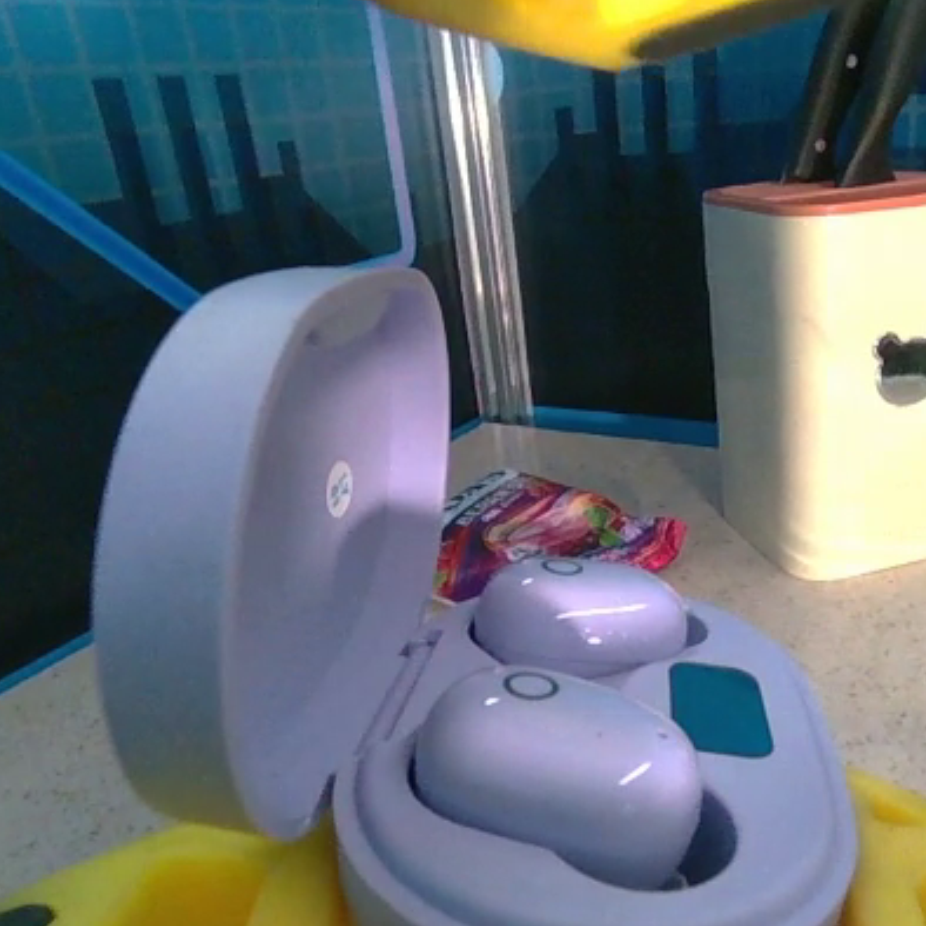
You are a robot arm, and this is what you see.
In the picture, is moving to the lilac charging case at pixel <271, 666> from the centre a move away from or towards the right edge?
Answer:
away from
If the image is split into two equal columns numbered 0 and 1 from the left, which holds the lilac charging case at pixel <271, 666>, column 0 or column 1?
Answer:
column 0
